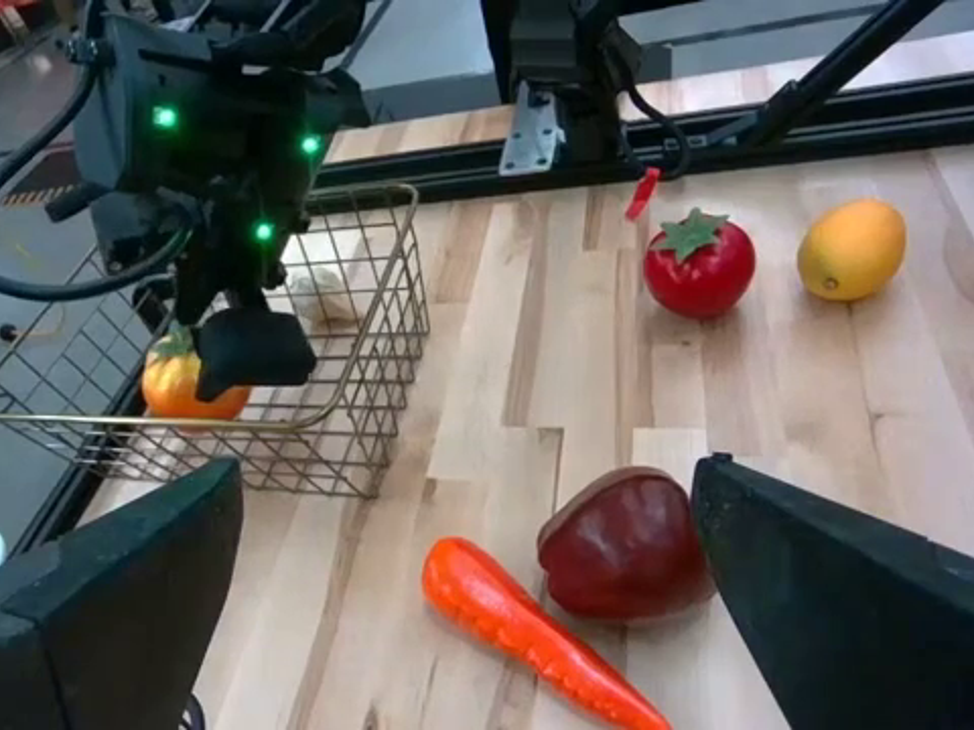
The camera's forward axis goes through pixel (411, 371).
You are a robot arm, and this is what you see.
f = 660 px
(1) How far and in which direction is the dark red apple from the gripper's fingertips? Give it as x, y, z in inches using camera axes x forward, y right, z up.
Solution: (7.7, 3.4, -2.6)
(2) how far is the orange carrot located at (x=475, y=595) from the camera along each axis (x forward, y right, z up)? give three numbers in inches.
Solution: (13.4, 1.3, -4.6)
